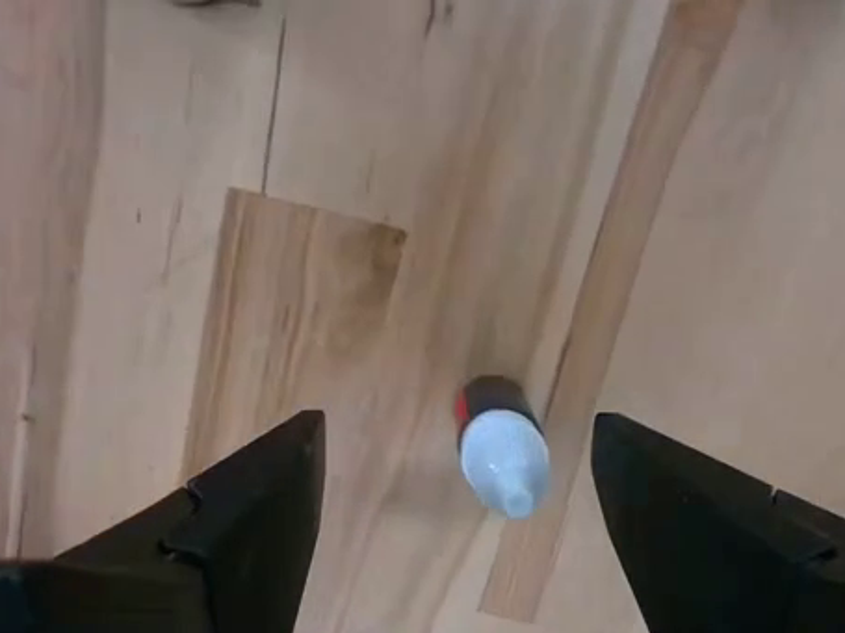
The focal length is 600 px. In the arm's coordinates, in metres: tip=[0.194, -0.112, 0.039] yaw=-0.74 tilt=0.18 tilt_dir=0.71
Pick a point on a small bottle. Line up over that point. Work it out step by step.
Small bottle: at (504, 444)
Where the gripper would land: (457, 403)
Gap right in the picture ~ 0.008 m
Gap up in the picture ~ -0.003 m
Picture right, in the arm's axes = (cos(yaw), sin(yaw)) = (cos(-0.74), sin(-0.74)) = (0.738, -0.674)
Picture up, in the arm's axes = (-sin(yaw), cos(yaw)) = (0.674, 0.738)
Move = gap right * picture right + gap up * picture up = 0.008 * (0.738, -0.674) + (-0.003) * (0.674, 0.738) = (0.004, -0.008) m
New position = tip + move = (0.194, -0.112) + (0.004, -0.008) = (0.198, -0.120) m
Distance to move = sqrt(0.004**2 + (-0.008)**2) = 0.009 m
Lined up before moving (within 0.02 m)? 0.009 < 0.02, so yes
